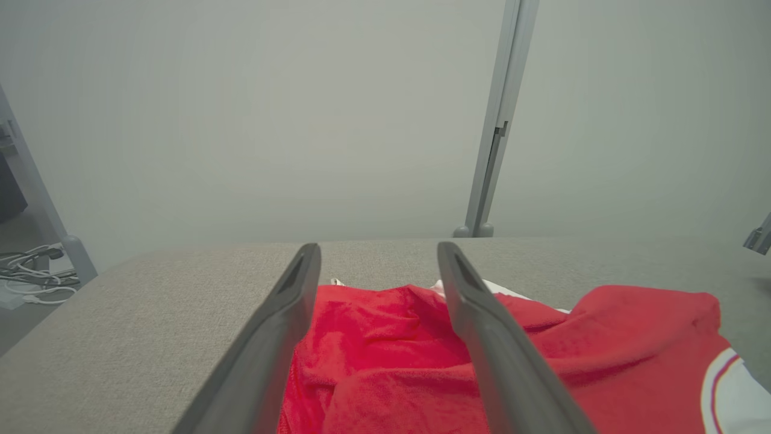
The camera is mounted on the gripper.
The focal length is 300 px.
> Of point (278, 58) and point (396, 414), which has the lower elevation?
point (396, 414)
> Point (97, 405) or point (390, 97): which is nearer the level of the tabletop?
point (97, 405)
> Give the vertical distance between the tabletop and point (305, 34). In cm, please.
30.1
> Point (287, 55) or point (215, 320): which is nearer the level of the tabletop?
point (215, 320)
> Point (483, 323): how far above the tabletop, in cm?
15.9
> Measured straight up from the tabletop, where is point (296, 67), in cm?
24.5
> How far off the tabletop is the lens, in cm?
21.0
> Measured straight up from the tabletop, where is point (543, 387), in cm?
15.8
